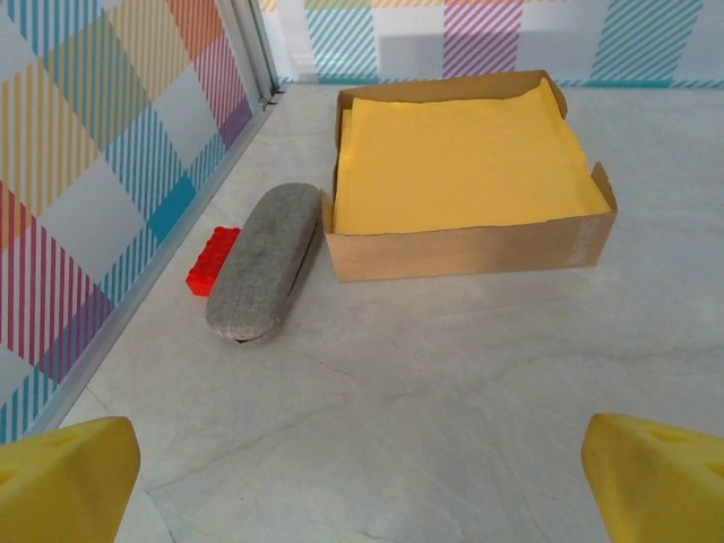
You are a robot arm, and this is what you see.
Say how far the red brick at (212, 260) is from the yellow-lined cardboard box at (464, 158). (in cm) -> 23.9 cm
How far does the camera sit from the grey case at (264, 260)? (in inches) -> 13.5 in
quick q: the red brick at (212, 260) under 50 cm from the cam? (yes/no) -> yes
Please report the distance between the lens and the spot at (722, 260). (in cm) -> 33.3 cm
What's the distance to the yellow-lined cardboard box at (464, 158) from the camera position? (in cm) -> 40.0 cm
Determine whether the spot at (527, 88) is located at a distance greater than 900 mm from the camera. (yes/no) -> no
